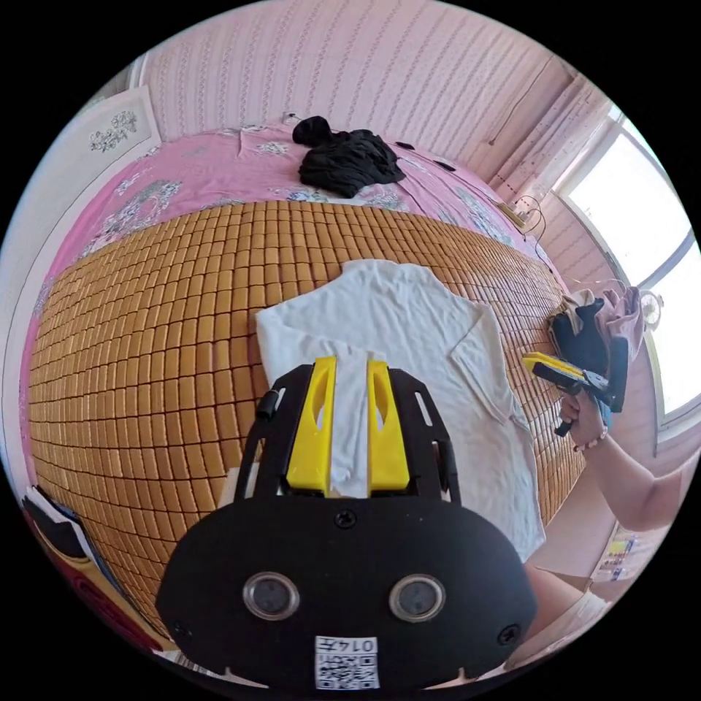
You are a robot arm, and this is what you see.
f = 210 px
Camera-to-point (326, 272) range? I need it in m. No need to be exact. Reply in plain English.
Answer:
The camera is 0.28 metres from point (326, 272).
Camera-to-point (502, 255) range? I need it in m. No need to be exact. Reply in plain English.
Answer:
The camera is 0.50 metres from point (502, 255).
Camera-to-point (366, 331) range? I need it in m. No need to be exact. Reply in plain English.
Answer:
The camera is 0.26 metres from point (366, 331).
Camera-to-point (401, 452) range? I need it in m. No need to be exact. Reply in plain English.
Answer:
The camera is 0.07 metres from point (401, 452).
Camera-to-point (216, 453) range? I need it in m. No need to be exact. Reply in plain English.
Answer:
The camera is 0.17 metres from point (216, 453).
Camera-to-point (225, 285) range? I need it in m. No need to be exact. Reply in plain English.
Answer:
The camera is 0.24 metres from point (225, 285).
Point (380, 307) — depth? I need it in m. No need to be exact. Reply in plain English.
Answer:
About 0.28 metres from the camera.
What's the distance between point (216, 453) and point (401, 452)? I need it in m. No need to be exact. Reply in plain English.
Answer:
Straight line: 0.20 metres.
